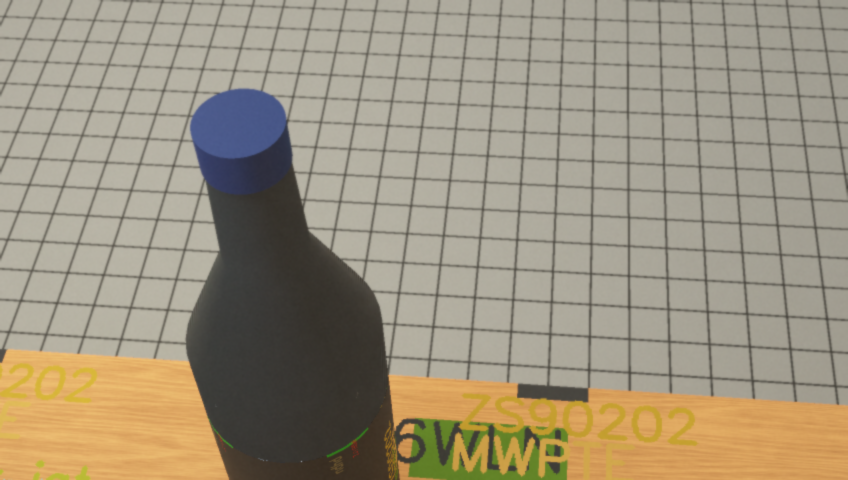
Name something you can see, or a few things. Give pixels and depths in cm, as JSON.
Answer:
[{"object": "bottle", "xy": [282, 316], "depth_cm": 42.5}]

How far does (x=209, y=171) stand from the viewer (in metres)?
0.378

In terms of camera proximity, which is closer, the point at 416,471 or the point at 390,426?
the point at 390,426

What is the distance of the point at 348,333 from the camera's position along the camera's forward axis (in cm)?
44.5

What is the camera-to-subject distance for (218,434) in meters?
0.483

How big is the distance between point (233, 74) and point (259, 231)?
151.1 cm

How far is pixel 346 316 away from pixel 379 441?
0.263 ft

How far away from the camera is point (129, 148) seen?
1.779m

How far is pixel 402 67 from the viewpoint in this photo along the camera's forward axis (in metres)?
1.864

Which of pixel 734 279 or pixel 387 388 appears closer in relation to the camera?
pixel 387 388

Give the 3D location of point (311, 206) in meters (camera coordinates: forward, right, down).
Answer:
(1.698, -0.157, -0.047)

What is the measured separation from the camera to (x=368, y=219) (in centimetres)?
168.0

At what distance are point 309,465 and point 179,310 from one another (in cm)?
115.2

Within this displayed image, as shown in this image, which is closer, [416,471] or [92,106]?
[416,471]

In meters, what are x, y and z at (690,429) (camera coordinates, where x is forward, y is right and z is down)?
(0.645, 0.141, 0.101)

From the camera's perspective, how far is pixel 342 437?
1.544 ft

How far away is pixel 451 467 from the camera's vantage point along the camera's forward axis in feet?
2.086

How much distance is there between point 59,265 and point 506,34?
76.2 cm
